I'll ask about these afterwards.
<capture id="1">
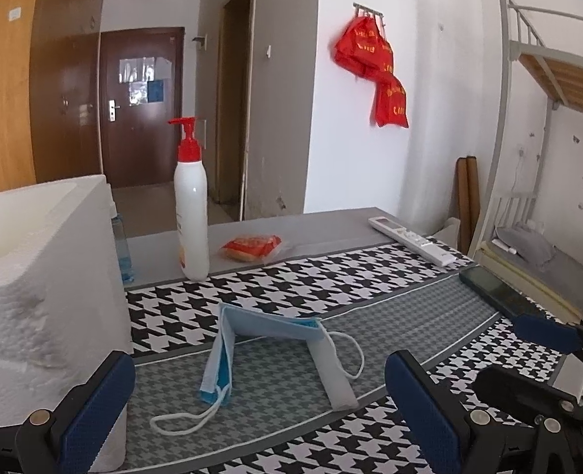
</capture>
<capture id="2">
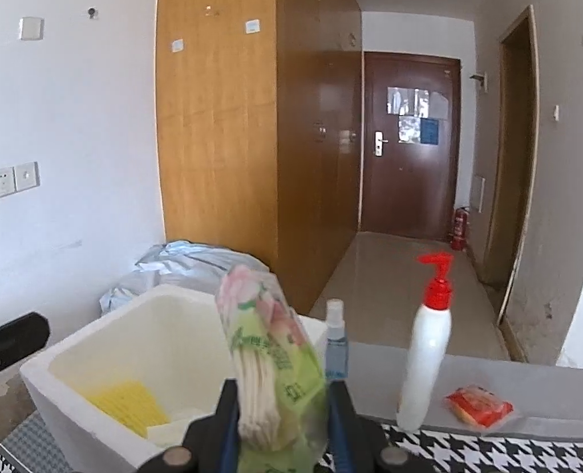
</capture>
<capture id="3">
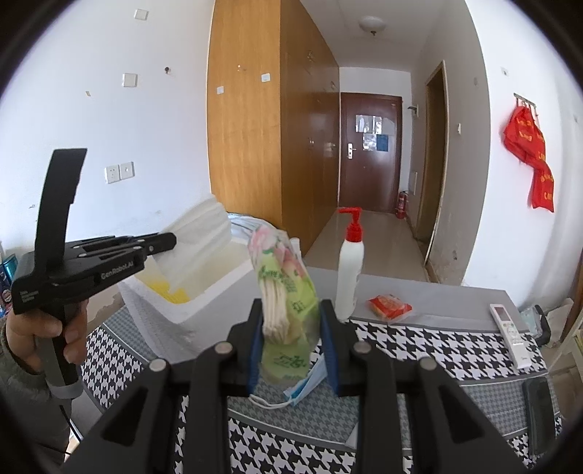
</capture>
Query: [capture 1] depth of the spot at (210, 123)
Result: about 284.4 cm
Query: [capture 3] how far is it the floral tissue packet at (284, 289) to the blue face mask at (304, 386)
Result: about 20.2 cm
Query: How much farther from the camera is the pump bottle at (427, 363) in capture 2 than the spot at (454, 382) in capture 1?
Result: 6.2 cm
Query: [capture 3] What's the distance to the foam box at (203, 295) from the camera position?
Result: about 20.1 cm
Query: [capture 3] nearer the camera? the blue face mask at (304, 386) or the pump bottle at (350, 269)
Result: the blue face mask
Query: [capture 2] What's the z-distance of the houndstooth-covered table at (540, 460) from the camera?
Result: about 25.6 cm
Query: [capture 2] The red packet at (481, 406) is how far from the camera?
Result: about 33.0 cm
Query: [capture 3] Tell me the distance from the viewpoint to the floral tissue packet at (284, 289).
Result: about 10.4 cm
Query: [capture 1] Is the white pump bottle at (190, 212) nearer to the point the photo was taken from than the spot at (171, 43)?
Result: yes
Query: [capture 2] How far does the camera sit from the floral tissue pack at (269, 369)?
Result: about 9.7 cm
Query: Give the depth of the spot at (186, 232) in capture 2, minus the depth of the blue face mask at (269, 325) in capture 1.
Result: 135.5 cm
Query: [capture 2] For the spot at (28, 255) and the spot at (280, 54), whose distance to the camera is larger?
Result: the spot at (280, 54)
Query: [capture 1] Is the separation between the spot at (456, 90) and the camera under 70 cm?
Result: no
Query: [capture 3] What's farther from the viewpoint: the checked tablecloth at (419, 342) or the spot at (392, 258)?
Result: the spot at (392, 258)
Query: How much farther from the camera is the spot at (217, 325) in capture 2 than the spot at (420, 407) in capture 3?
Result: 24.5 cm
